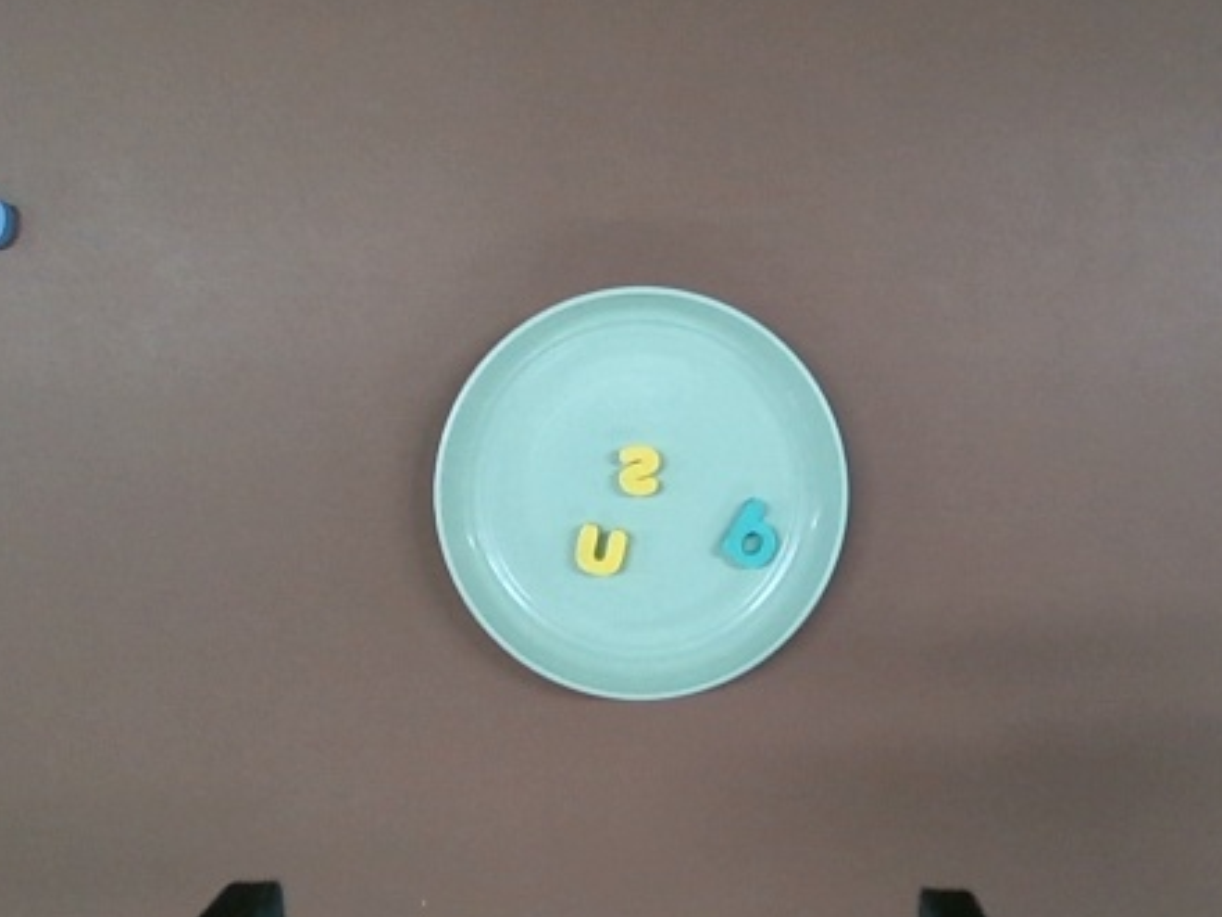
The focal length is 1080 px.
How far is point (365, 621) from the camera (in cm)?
53.7
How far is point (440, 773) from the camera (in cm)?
54.8
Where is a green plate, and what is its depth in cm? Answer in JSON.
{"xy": [640, 365], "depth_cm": 52.7}
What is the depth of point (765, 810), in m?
0.562
